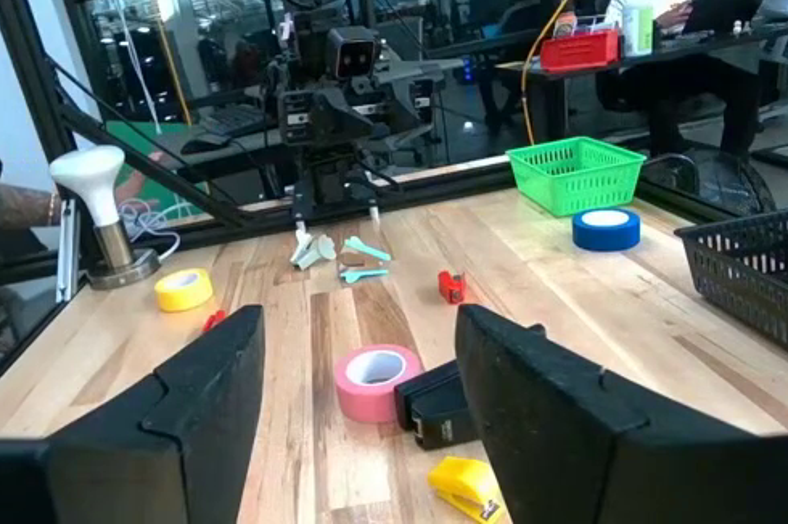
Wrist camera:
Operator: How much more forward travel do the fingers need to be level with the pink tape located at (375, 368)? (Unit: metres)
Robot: 0.219 metres
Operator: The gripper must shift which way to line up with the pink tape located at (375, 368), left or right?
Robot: right
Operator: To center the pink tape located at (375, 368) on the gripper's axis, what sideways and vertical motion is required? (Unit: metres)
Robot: right 0.028 metres and down 0.161 metres
